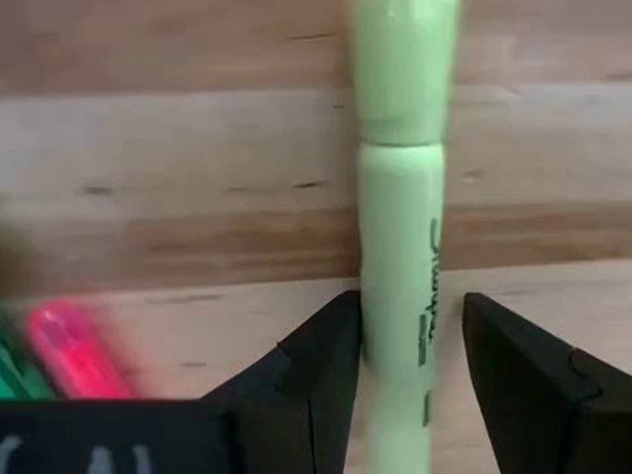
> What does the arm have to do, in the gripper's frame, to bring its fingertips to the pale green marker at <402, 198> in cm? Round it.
Left: 1 centimetre, then up: 4 centimetres, then back: 2 centimetres.
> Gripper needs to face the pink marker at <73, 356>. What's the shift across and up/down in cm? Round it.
Left: 8 centimetres, then down: 0 centimetres.
